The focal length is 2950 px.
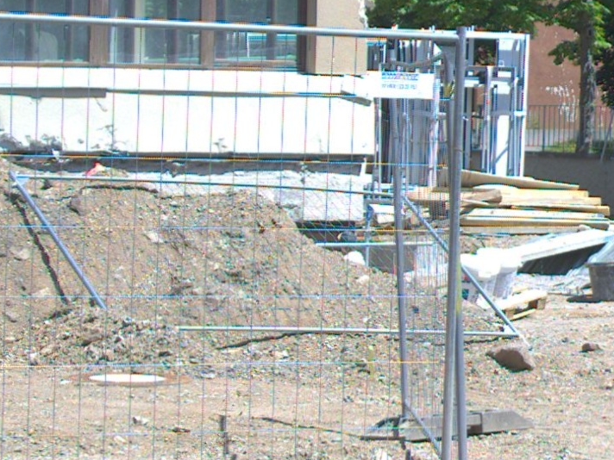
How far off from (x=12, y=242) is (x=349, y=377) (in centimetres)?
321

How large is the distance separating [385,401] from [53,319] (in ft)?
12.3

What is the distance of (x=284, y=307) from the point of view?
2064cm

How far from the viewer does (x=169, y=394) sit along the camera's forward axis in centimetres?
1707

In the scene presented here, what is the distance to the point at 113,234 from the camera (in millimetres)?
20927

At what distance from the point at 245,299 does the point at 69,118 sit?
11.6m

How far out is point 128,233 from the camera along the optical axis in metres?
21.0

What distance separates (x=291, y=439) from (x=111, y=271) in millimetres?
5636

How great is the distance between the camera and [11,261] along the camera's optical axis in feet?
66.7

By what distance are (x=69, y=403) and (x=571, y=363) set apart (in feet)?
15.6

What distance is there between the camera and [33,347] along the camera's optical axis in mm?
19388

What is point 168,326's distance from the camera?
18.9 m

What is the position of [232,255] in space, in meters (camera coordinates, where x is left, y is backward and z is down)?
(0.53, -21.26, 0.18)

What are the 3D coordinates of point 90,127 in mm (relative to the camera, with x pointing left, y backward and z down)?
(2333, -32026, -1097)

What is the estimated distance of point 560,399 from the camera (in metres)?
17.6

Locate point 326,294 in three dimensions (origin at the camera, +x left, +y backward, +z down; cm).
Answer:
(-14, -2096, 45)

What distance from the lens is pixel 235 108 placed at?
32877 millimetres
